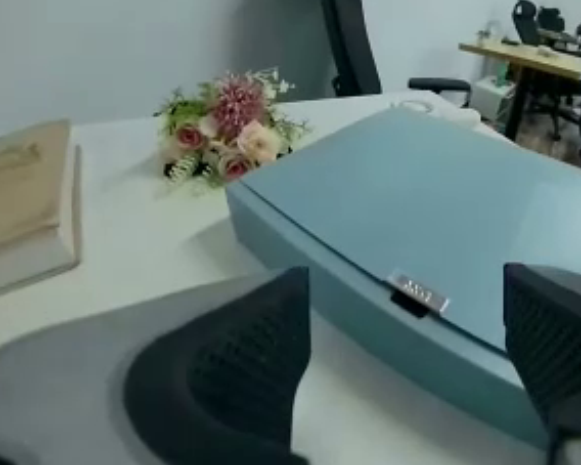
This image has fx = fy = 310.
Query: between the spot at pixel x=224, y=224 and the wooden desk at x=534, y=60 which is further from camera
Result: The wooden desk at x=534, y=60
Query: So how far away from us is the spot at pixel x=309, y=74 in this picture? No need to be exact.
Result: Approx. 932 mm
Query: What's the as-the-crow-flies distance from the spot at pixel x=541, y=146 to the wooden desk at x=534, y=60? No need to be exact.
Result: Approx. 1108 mm
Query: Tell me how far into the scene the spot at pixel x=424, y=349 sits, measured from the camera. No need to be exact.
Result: Approx. 156 mm
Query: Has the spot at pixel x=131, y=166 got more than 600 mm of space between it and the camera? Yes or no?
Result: No
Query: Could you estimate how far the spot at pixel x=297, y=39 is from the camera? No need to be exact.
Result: Approx. 818 mm
